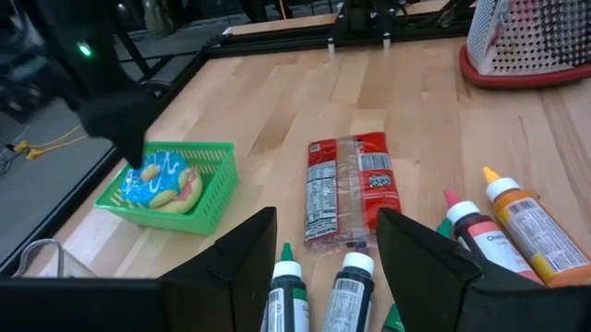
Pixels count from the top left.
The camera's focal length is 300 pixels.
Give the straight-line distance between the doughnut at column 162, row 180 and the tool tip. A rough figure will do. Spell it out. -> thirty centimetres
